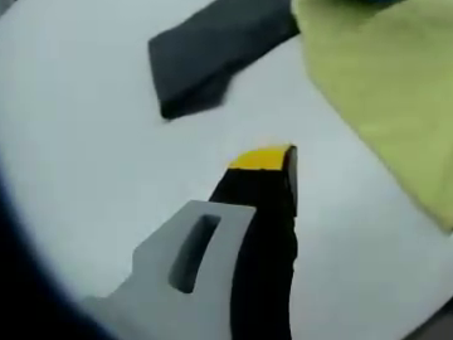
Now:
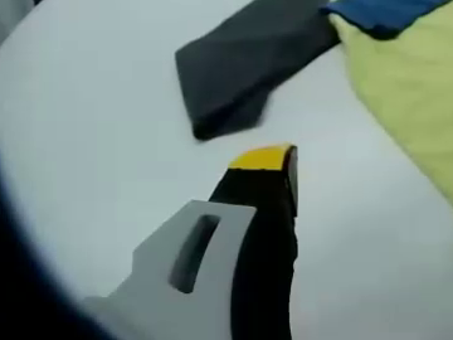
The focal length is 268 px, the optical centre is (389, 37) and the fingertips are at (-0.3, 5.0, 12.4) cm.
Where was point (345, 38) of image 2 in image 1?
[304, 29]
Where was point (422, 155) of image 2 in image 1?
[377, 142]
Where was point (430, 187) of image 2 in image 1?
[386, 173]
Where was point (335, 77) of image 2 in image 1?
[293, 64]
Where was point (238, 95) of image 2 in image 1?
[203, 78]
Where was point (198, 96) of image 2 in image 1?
[166, 79]
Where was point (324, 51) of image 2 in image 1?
[284, 40]
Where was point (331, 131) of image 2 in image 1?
[288, 112]
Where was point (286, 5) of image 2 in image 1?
[252, 0]
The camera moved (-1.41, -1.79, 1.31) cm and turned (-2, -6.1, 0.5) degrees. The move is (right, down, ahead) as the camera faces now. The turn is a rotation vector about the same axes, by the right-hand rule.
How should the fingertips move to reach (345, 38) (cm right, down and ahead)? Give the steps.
In image 1: (304, 29)
Lens distortion: small
Corrected for the turn = (304, 29) rotated by (2, 6.1, -0.5) degrees = (334, 21)
Shift in y = 21 − 38 = -17 px
Pixels from centre = 21 − 37 = -16 px
Depth = (focal length × move down − pixels from centre × move ahead) / shift = (268 × (-1.79) − (-16) × 1.31) / (-17) = (-479.72 − (-20.96)) / (-17) = -458.76 / (-17) = 27.0 cm
Right of the camera = (x − centre x) × depth / focal length = (345 − 389) × 27.0 / 268 = -4.4 cm
Down from the camera = (y − centre y) × depth / focal length = (38 − 37) × 27.0 / 268 = 0.1 cm
From the fingertips = (right, down, depth) − fingertips = (-4.4, 0.1, 27.0) − (-0.3, 5.0, 12.4) = (-4.1, -4.9, 14.6) cm
If I closed now, would that point be between the fingertips? no
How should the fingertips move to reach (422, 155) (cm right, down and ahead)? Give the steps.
In image 1: (377, 142)
Lens distortion: too large to triangulate
Depth by eye ≈ 18.1 cm
Right of the camera ≈ 2.4 cm
Down from the camera ≈ 8.6 cm
From the fingertips = (right, down, depth) − fingertips = (2.4, 8.6, 18.1) − (-0.3, 5.0, 12.4) = (2.7, 3.6, 5.7) cm
If I closed now, would that point be between the fingertips? no
